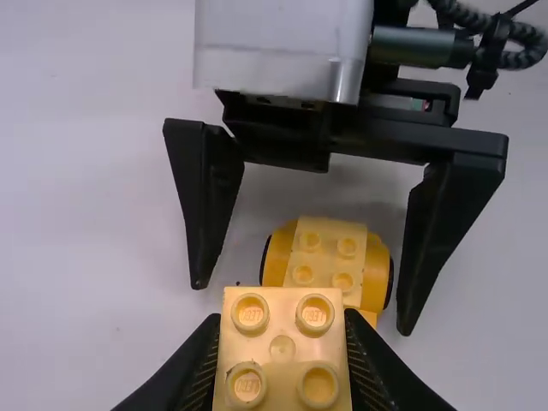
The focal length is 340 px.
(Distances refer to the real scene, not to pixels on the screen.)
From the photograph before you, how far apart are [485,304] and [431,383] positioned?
51mm

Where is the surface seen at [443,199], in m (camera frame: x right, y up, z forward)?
(0.062, 0.003, 0.128)

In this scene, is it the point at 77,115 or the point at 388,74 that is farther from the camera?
the point at 77,115

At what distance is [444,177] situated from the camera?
0.417 feet

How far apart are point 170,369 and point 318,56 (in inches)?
2.89

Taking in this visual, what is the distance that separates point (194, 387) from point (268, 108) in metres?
0.13

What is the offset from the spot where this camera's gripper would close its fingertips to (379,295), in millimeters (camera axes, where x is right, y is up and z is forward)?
(41, -3, 47)

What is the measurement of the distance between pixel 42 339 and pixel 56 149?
0.467ft

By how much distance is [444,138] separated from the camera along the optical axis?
12.6cm

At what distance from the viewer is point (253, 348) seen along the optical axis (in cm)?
8.2

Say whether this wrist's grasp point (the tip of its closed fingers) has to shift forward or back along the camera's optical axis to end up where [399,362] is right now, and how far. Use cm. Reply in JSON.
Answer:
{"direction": "back", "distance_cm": 3.1}

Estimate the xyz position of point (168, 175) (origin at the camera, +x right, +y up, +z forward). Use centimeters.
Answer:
(-7.7, 2.3, 22.6)

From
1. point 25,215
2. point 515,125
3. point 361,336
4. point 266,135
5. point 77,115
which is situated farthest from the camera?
point 77,115

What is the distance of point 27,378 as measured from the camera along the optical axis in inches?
6.17

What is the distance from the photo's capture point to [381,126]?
0.13 meters

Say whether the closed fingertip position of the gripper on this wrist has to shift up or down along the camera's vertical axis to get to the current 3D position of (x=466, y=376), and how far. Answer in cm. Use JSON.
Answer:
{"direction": "down", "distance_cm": 4.2}

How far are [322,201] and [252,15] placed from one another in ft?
0.46

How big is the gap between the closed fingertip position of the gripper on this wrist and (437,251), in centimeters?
7.4

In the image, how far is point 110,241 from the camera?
0.20 meters

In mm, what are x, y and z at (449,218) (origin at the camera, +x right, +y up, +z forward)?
(65, -4, 129)

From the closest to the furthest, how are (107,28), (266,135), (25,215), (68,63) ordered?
(266,135) < (25,215) < (68,63) < (107,28)

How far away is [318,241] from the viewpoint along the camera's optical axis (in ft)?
0.48

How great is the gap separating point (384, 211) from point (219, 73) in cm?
14.5

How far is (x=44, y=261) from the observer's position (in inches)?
7.55

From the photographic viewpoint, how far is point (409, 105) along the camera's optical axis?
13.1 centimetres

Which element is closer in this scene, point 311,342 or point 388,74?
point 311,342
